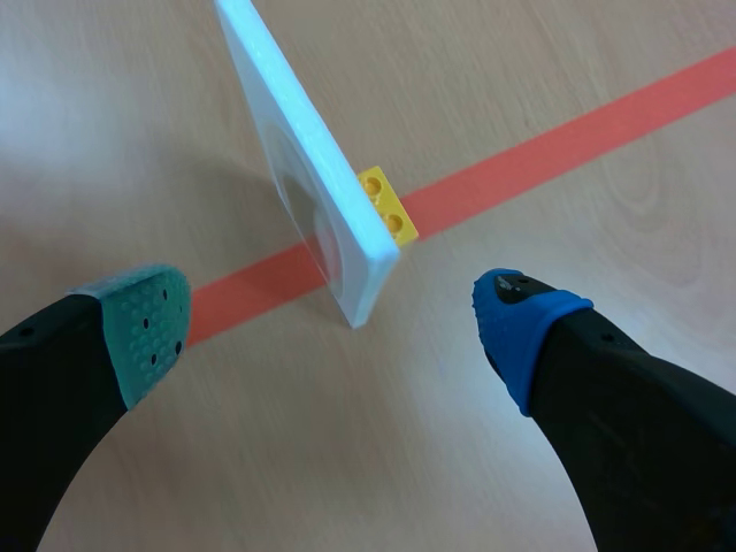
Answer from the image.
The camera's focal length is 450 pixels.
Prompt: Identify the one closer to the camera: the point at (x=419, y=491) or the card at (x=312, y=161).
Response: The card at (x=312, y=161).

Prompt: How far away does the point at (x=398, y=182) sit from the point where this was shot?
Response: 19.0 cm.

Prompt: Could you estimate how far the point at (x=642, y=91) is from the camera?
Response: 20.0 cm.

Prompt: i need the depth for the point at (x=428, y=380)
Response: 17.8 cm.

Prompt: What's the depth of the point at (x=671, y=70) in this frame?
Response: 20.1 cm.

